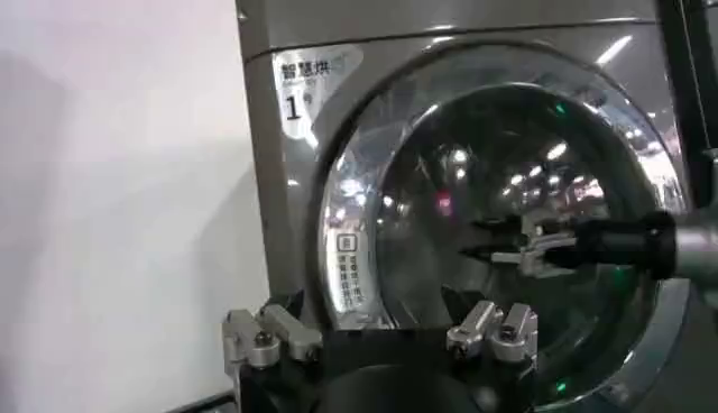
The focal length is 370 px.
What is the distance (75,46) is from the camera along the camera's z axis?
102.5cm

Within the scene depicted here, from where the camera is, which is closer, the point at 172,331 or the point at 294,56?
the point at 294,56

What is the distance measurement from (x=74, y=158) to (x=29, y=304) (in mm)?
393

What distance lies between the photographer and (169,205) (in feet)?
3.402

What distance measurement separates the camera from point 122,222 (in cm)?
100.8

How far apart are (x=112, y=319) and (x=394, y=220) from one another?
2.952ft

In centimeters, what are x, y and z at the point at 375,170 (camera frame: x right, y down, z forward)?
(2.3, -4.6, 46.4)

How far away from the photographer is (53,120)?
0.996 metres

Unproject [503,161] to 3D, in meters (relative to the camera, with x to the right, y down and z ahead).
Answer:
(0.210, -0.066, 0.530)

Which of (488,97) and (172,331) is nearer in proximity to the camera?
(488,97)

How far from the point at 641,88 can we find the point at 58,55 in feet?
4.435

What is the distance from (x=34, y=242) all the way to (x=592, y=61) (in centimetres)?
130.3

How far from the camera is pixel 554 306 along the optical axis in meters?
0.526

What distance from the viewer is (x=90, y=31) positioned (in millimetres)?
1036

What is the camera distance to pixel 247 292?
1.060 m

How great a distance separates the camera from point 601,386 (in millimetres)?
467

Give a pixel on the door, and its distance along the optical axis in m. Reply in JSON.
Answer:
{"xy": [370, 191], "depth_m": 0.462}
